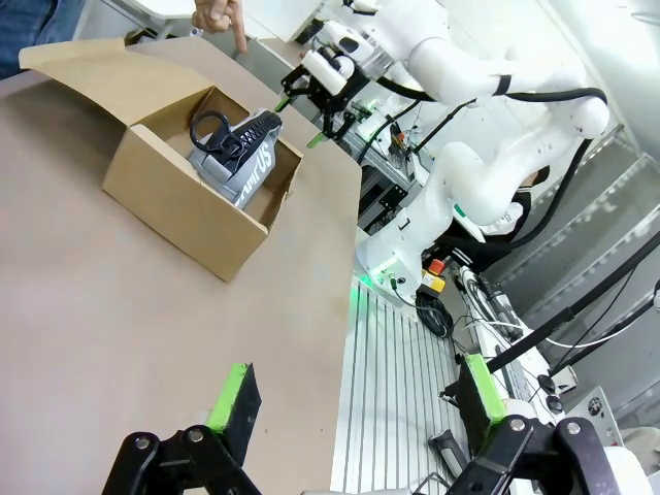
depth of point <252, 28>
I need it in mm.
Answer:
Maybe 1682 mm.
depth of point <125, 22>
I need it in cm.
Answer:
Roughly 145.8 cm.
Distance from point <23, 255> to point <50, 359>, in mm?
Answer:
Around 99 mm, point to point.
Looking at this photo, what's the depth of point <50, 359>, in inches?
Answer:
Looks like 8.7 in.
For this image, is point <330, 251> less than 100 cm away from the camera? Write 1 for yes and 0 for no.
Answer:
1
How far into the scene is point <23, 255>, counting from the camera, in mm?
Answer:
About 247 mm.
